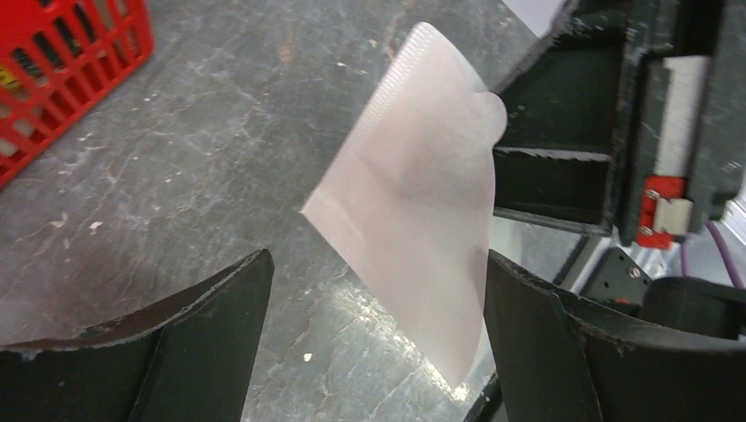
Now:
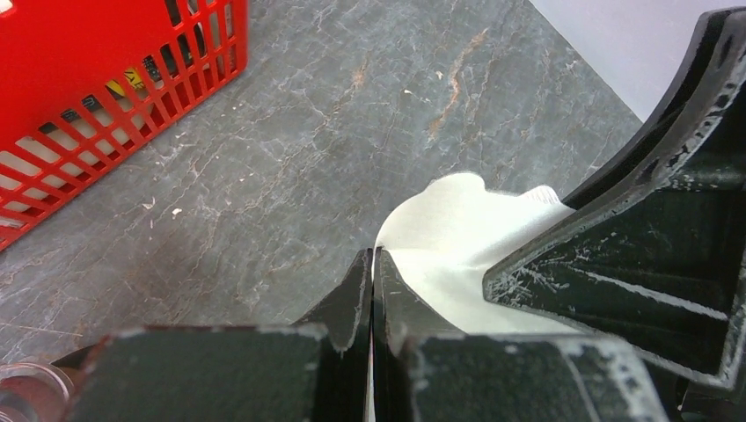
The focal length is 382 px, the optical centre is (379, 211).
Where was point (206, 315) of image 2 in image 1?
hidden
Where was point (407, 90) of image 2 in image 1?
[341, 62]
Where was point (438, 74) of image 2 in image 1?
[372, 42]
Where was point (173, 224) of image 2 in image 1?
[94, 240]
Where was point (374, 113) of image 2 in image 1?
[308, 91]
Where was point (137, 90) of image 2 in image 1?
[13, 91]
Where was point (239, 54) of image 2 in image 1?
[142, 36]
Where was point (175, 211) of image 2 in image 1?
[93, 225]
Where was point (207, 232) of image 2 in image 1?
[136, 244]
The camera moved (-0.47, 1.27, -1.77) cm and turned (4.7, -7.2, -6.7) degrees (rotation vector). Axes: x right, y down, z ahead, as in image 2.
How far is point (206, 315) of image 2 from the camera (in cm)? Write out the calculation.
In image 1: hidden, so can't triangulate
Estimated depth ≈ 32.8 cm
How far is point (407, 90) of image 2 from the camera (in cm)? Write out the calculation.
In image 1: (341, 62)
Lens distortion: small
With the camera's turn undone = (341, 62) rotated by (-4.7, 7.2, 6.7) degrees = (405, 97)
Parallax in y = 97 - 90 = 7 px, too small to triangulate
Estimated depth ≈ 42.7 cm
